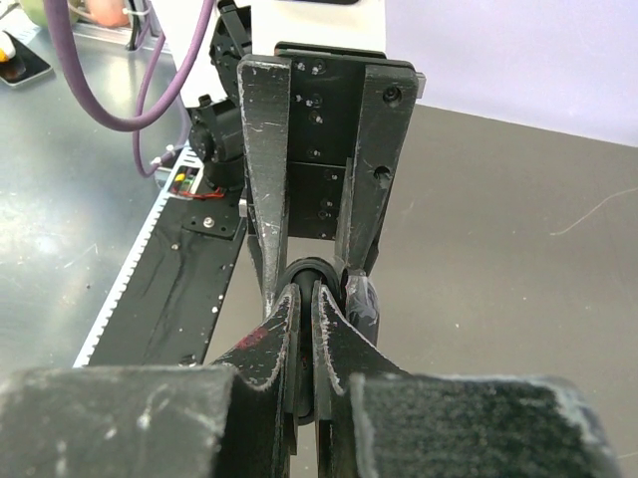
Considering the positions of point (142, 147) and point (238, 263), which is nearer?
point (238, 263)

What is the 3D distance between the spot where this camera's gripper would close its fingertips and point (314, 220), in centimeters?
7.5

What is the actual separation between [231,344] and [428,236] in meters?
0.298

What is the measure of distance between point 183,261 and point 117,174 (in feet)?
0.578

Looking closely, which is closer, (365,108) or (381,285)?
(365,108)

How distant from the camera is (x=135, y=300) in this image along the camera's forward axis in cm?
45.1

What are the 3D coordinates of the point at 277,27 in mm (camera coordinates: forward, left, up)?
(164, 17, 91)

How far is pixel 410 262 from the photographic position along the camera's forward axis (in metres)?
0.520

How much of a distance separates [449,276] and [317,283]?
16.08 inches

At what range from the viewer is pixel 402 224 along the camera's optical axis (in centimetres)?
55.2

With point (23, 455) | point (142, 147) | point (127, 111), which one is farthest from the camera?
point (127, 111)

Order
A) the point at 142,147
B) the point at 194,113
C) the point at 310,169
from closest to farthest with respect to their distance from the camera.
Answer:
the point at 310,169
the point at 194,113
the point at 142,147

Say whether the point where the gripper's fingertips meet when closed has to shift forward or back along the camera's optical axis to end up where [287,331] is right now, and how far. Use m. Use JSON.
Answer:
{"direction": "back", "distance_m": 0.050}

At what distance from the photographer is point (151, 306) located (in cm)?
44.9

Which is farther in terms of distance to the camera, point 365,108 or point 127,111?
point 127,111

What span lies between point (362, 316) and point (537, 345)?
43.4 centimetres

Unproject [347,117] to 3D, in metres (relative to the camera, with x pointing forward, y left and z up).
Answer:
(0.175, -0.013, 0.056)

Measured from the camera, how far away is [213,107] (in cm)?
41.9

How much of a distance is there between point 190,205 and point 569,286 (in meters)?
0.524

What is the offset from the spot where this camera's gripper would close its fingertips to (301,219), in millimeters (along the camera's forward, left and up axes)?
(68, 6, 33)

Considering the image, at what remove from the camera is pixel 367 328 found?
0.453 ft

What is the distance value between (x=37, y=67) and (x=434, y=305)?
28.43 inches

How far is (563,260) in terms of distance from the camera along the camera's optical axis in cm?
54.5

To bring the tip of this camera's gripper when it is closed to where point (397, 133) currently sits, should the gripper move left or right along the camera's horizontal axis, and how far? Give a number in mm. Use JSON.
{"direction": "right", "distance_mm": 36}

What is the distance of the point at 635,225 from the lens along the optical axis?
59.3 centimetres

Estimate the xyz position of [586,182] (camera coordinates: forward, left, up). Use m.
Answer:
(0.632, -0.438, 0.097)

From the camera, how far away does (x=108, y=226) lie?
500mm
